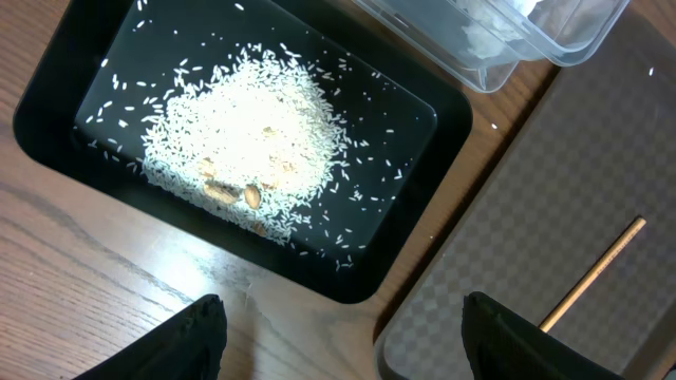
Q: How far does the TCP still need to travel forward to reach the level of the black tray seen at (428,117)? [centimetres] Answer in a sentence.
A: Depth-wise, along the approach, the black tray seen at (428,117) lies in front of the fingers by 22 centimetres.
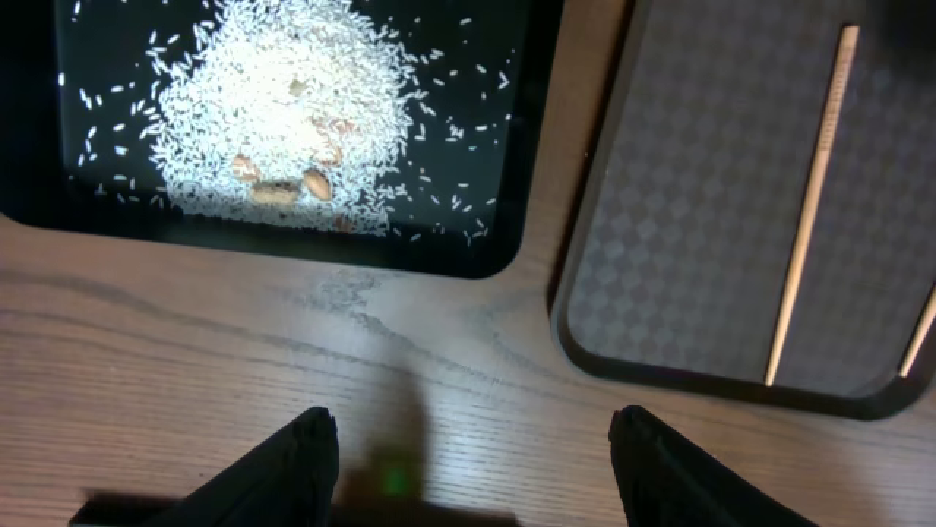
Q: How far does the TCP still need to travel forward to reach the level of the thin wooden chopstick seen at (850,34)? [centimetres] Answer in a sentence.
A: Depth-wise, along the approach, the thin wooden chopstick seen at (850,34) lies in front of the fingers by 26 centimetres.
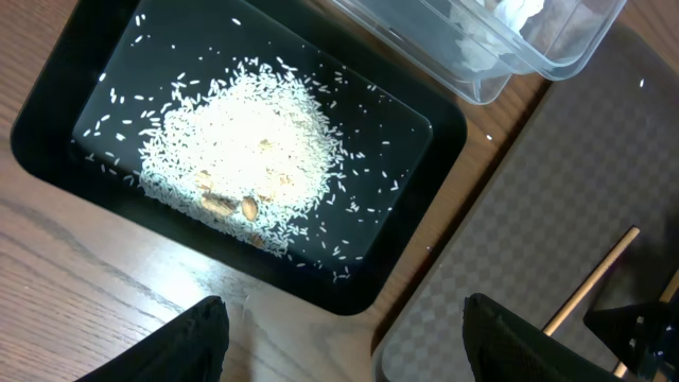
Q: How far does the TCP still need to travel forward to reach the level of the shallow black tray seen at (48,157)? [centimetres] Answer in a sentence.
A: Depth-wise, along the approach, the shallow black tray seen at (48,157) lies in front of the fingers by 15 centimetres.
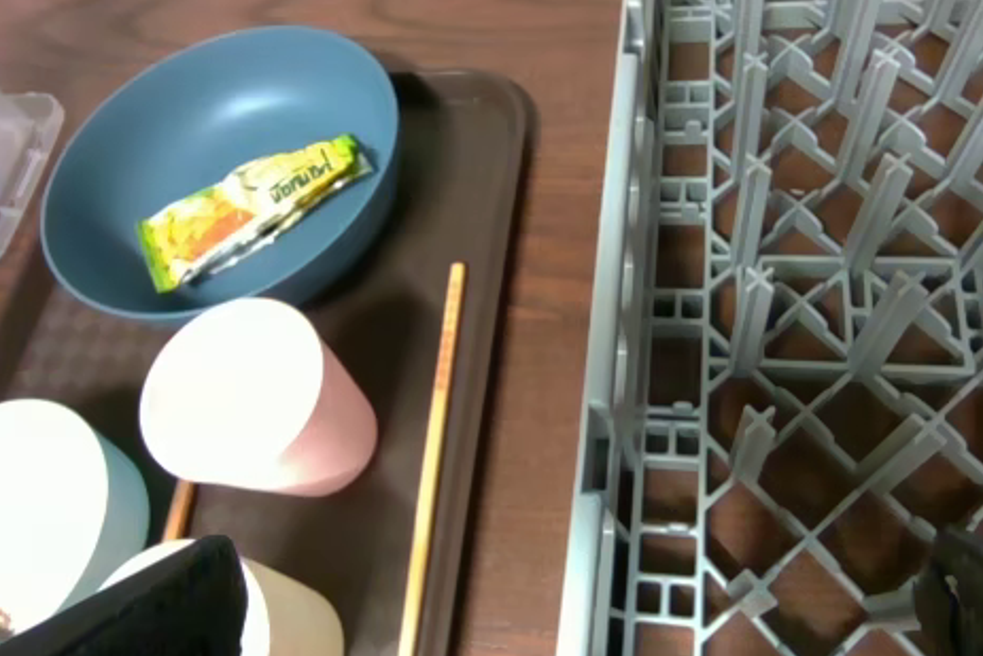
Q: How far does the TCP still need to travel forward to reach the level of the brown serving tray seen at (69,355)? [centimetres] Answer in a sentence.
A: Depth-wise, along the approach, the brown serving tray seen at (69,355) lies in front of the fingers by 28 centimetres.
